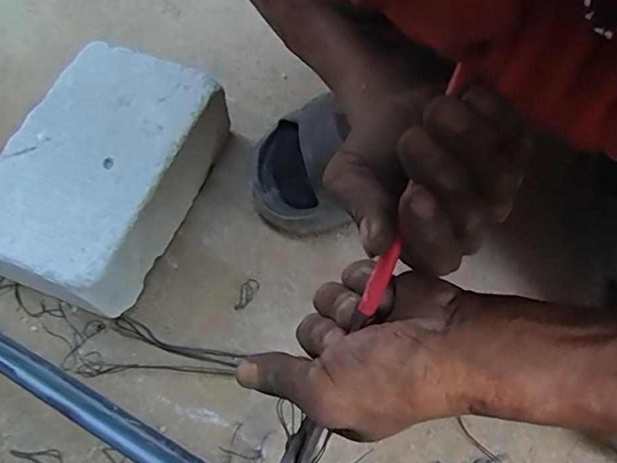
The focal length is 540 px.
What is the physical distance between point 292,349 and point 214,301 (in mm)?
74

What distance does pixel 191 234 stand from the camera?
0.45 meters

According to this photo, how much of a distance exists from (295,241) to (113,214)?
14.6 cm

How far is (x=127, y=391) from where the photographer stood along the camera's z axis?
39.2 cm

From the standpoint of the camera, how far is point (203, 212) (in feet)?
1.52

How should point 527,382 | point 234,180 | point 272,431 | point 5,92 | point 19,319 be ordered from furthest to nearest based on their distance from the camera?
point 5,92 → point 234,180 → point 19,319 → point 272,431 → point 527,382

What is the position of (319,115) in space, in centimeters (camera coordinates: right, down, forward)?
(0.9, -9.6, 44.6)

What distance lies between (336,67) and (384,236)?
136 mm

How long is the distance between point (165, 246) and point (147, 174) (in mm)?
74

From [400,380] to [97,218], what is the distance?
26.1 centimetres

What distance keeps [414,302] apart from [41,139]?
32.3cm

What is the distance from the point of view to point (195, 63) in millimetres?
545

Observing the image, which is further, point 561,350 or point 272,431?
point 272,431

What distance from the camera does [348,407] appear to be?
20.3 centimetres

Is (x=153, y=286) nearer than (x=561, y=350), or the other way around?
(x=561, y=350)

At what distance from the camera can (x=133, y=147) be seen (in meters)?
0.40

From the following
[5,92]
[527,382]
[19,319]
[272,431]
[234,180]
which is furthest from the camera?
[5,92]

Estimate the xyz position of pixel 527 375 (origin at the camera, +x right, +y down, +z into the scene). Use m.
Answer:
(0.080, 0.053, 0.194)

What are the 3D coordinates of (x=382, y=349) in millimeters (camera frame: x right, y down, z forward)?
(28, 45, 205)

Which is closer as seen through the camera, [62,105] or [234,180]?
[62,105]

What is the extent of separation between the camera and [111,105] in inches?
16.55

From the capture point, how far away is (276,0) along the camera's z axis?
0.33 meters

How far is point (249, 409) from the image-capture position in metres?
0.39
